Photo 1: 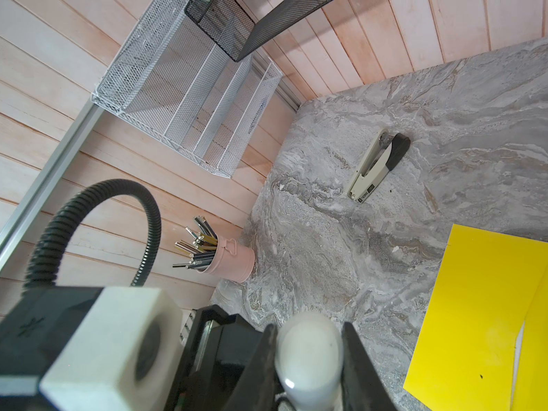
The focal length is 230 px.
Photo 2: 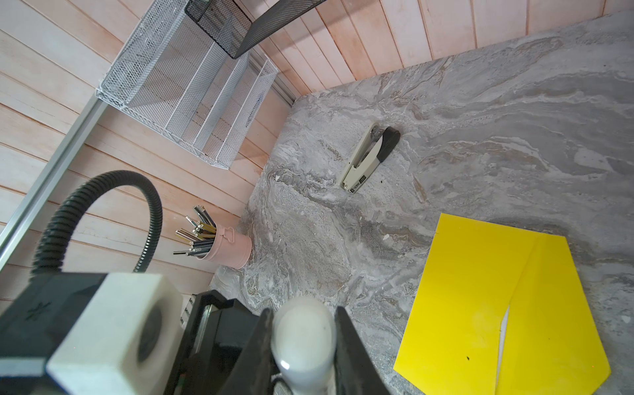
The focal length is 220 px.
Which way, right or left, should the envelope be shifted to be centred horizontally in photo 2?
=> left
